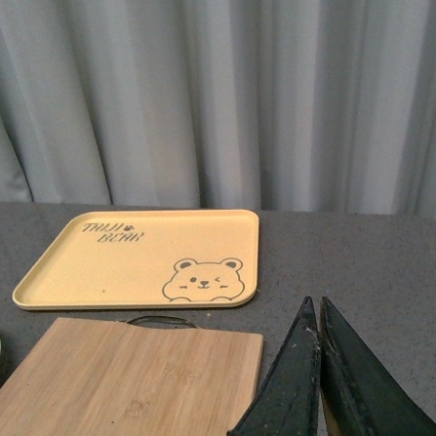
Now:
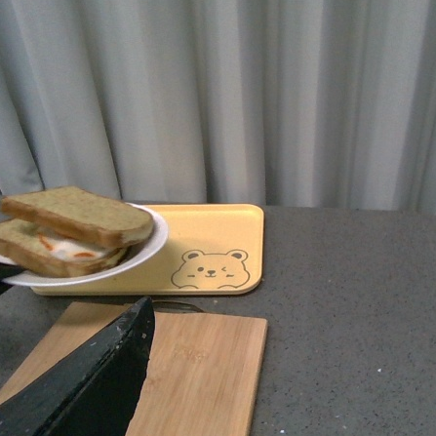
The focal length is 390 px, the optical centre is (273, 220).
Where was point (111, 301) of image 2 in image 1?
[99, 316]
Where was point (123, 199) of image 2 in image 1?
[113, 205]
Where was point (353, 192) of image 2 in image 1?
[351, 196]
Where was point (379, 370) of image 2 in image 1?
hidden
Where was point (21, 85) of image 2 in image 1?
[5, 87]
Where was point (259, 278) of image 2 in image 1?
[255, 289]
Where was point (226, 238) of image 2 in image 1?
[220, 246]
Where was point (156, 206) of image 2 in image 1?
[147, 212]
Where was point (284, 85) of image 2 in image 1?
[279, 86]
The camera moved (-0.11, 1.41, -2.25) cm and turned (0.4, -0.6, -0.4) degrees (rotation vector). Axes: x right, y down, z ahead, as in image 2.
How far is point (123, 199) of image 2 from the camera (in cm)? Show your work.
Same point in image 1: (113, 205)
Lens distortion: small
Corrected for the turn = (113, 205) rotated by (-0.4, 0.6, 0.4) degrees = (118, 207)
Parallax in y = 207 - 199 = 8 px, too small to triangulate
Depth: about 75.9 cm
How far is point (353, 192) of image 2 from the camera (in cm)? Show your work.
Same point in image 1: (351, 196)
Lens distortion: small
Corrected for the turn = (351, 196) rotated by (-0.4, 0.6, 0.4) degrees = (355, 199)
Parallax in y = 199 - 192 = 7 px, too small to triangulate
Depth: about 74.0 cm
